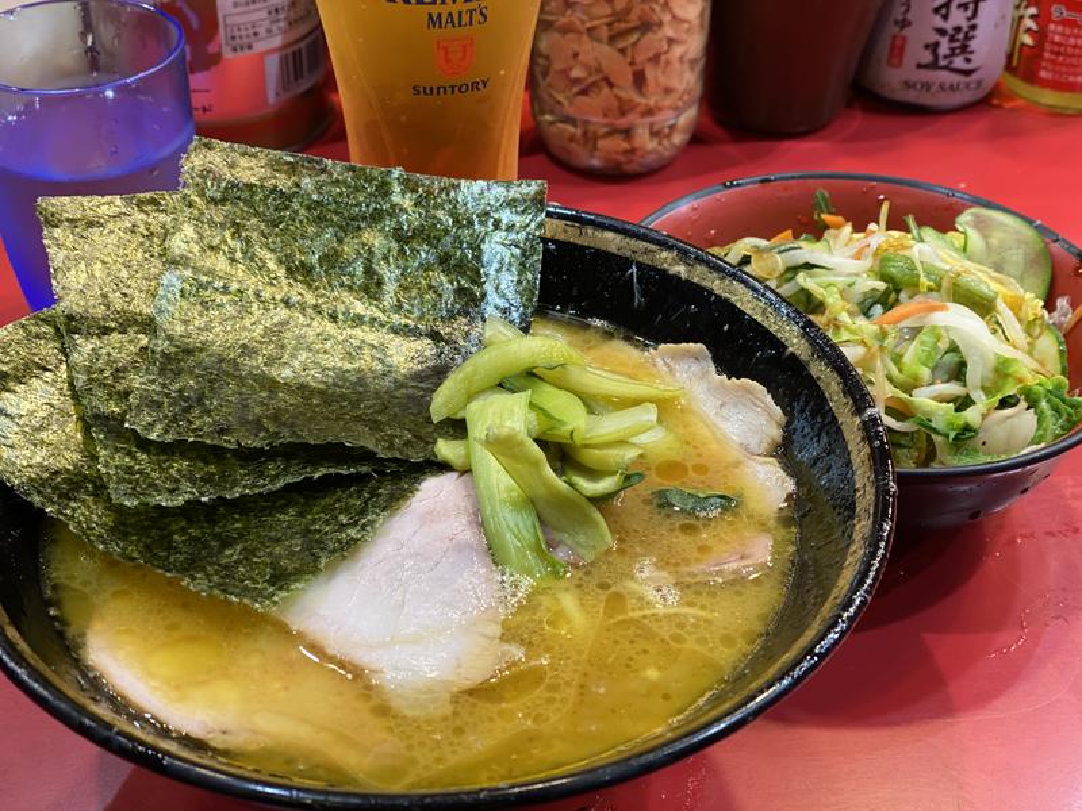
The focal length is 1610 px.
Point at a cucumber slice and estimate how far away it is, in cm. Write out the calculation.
Location: (1008, 248)
Edges: (962, 212), (1051, 281)
Size in pixels = √((1051 − 962)² + (281 − 212)²) = 113 px
True size ≈ 3.5 cm
Distance from the camera = focal length × true size ÷ size in pixels = 1610 × 3.5 ÷ 113 = 49.9 cm
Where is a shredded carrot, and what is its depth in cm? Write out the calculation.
Location: (909, 311)
Edges: (871, 322), (946, 304)
Size in pixels = √((946 − 871)² + (322 − 304)²) = 77 px
True size ≈ 2.2 cm
Distance from the camera = focal length × true size ÷ size in pixels = 1610 × 2.2 ÷ 77 = 46.0 cm
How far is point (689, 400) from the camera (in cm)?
42.2
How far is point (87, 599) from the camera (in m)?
0.364
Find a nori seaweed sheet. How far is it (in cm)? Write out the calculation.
Location: (338, 291)
Edges: (135, 384), (541, 226)
Size in pixels = √((541 − 135)² + (384 − 226)²) = 436 px
True size ≈ 10.9 cm
Distance from the camera = focal length × true size ÷ size in pixels = 1610 × 10.9 ÷ 436 = 40.2 cm
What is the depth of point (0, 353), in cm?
37.1
